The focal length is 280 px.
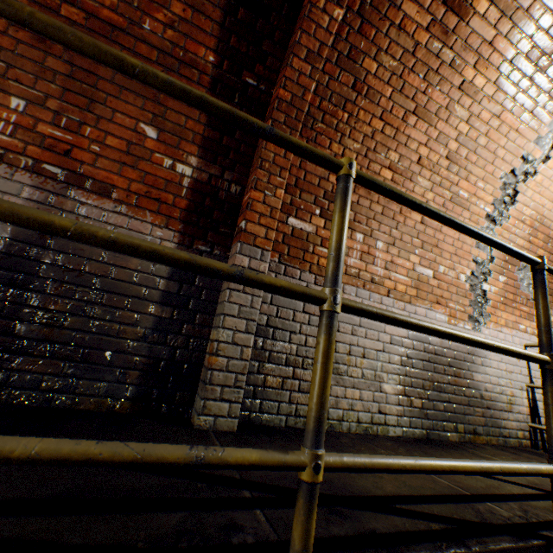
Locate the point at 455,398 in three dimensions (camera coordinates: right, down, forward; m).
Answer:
(1.93, 1.32, 2.98)

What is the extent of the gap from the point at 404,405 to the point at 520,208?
2.96 m

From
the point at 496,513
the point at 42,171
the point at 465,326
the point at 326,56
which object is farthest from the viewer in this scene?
the point at 465,326

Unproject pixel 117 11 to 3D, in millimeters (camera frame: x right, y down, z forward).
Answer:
(-1141, -1895, 1979)

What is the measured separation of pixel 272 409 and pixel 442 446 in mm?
1673

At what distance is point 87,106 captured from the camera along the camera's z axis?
1972 millimetres

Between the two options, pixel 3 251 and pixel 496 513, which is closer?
pixel 496 513

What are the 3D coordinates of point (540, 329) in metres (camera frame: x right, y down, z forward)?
(1.30, 0.26, 1.36)

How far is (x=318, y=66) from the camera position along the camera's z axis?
2.23 m

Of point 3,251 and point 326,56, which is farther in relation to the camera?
point 326,56

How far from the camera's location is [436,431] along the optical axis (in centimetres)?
279

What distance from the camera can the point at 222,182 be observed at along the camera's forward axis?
230 centimetres

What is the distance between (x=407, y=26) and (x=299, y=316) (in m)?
2.67

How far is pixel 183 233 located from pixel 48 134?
107 centimetres

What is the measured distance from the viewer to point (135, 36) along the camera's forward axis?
6.70 feet

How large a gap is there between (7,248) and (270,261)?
1743 mm

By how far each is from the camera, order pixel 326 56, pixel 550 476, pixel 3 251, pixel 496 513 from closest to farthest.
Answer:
pixel 550 476 < pixel 496 513 < pixel 3 251 < pixel 326 56

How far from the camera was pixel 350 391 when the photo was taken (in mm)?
2475

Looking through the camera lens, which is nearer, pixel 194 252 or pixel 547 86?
pixel 194 252

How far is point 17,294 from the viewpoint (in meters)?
1.68

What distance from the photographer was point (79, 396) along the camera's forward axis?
1.71 m

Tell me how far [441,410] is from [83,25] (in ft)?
14.7

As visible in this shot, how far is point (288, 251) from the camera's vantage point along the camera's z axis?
97.0 inches
